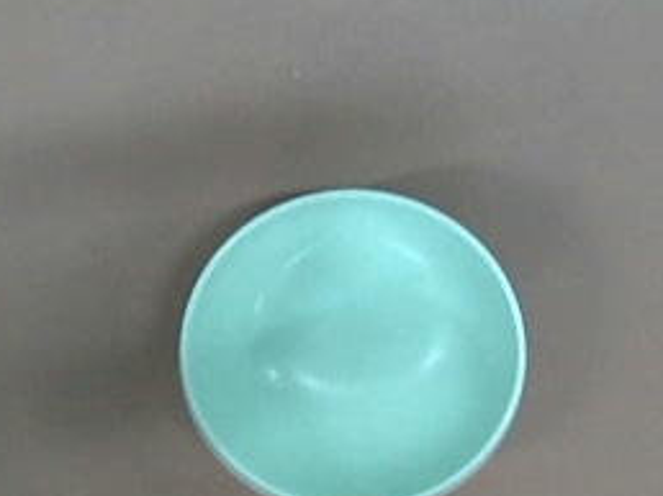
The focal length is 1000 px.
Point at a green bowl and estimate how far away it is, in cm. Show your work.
Position in the image: (353, 358)
Endpoints: (181, 354), (525, 354)
Apparent span = 525 - 181 = 344 px
Actual span: about 13.5 cm
Depth = focal length * actual span / apparent span = 1000 * 13.5 / 344 = 39.2 cm
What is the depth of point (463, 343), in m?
0.405
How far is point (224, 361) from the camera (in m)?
0.403
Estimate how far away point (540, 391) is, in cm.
42.9
